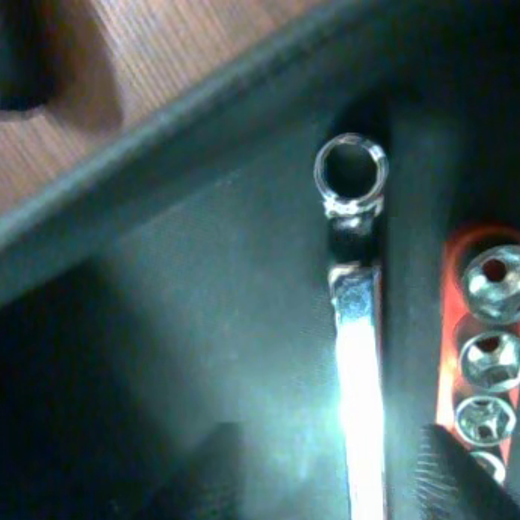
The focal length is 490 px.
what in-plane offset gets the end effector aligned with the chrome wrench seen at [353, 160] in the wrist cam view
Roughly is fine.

0 cm to the right and 5 cm up, then it's aligned.

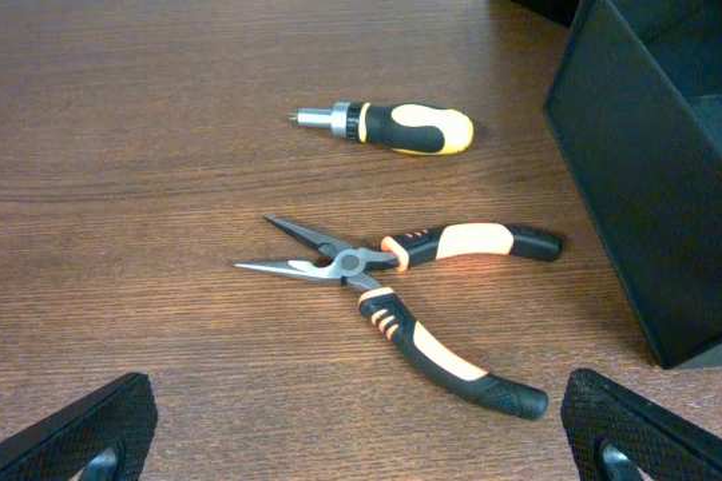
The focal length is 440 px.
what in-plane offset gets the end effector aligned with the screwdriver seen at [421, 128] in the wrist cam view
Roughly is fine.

3 cm to the right and 2 cm up, then it's aligned.

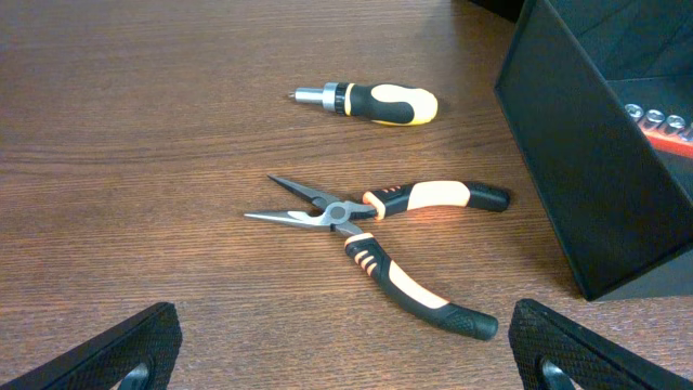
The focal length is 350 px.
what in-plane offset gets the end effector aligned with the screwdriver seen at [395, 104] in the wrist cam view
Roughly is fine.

3 cm to the right and 2 cm up, then it's aligned.

